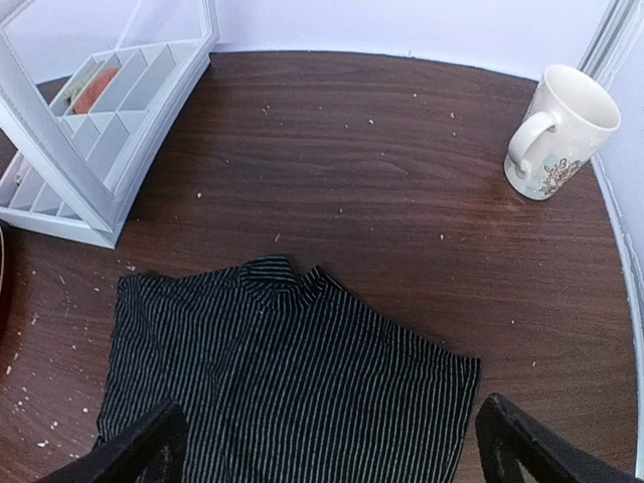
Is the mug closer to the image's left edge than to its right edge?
no
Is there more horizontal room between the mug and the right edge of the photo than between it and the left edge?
no
